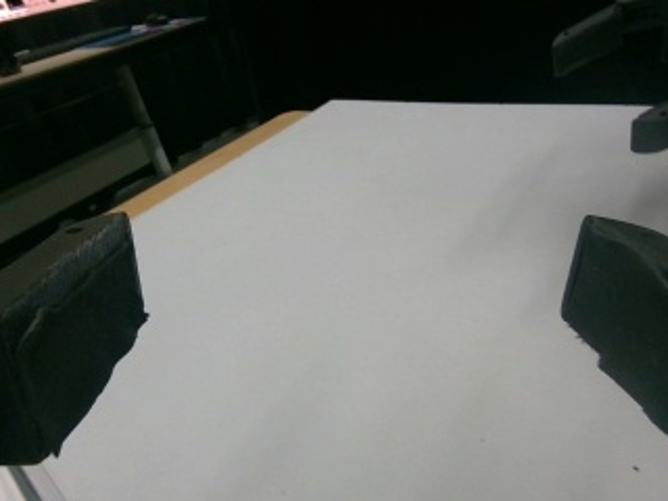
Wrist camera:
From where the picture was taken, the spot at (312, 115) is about 64.8 centimeters away.
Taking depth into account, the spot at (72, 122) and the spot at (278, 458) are 209.7 centimeters apart.
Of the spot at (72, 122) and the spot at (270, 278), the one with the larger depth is the spot at (72, 122).
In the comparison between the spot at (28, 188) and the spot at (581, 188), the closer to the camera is the spot at (581, 188).
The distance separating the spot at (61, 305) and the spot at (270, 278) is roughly 27.2 centimeters.
